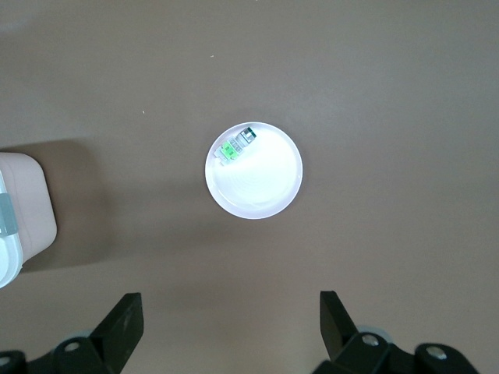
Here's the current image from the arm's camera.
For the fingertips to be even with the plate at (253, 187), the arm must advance 17.0 in.
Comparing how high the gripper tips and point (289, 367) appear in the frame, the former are higher.
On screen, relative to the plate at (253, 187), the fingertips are lower.
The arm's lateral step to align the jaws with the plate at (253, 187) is 0.8 in to the right.
